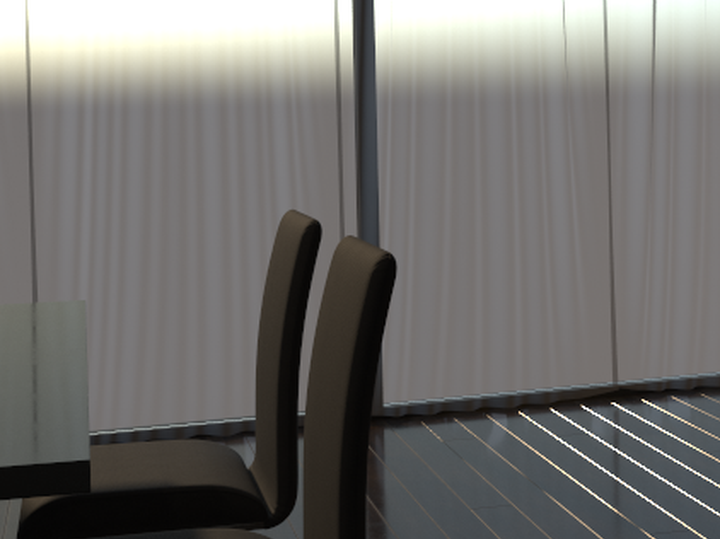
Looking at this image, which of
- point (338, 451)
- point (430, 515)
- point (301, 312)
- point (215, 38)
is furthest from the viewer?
point (215, 38)

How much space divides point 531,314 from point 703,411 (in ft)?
2.47

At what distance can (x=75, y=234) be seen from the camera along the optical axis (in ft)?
17.4

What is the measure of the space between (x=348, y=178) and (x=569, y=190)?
874 millimetres

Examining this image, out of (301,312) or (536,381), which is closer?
(301,312)

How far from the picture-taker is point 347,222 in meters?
5.60

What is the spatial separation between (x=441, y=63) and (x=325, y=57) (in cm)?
44

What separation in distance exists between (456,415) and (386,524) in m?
1.48

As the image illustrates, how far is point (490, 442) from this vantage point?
5.29 metres

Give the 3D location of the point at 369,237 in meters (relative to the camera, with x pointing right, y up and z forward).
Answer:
(0.04, 0.12, 5.62)

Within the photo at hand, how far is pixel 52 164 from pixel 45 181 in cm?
7

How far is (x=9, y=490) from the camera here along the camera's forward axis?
1855 mm

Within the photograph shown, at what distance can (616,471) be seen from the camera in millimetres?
4819

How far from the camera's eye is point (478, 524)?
429 centimetres

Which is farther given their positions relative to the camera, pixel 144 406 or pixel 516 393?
pixel 516 393

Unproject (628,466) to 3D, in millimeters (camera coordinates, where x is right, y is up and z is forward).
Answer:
(868, -634, 4875)

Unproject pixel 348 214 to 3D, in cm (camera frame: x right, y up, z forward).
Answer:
(-4, 21, 560)

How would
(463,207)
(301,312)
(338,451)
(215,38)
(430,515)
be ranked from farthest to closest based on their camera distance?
(463,207), (215,38), (430,515), (301,312), (338,451)

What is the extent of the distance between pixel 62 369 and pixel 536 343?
3529 mm

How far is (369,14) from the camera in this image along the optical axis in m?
5.57

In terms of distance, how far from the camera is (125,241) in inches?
213

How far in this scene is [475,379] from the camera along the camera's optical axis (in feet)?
19.0

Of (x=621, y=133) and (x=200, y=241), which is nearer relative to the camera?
(x=200, y=241)
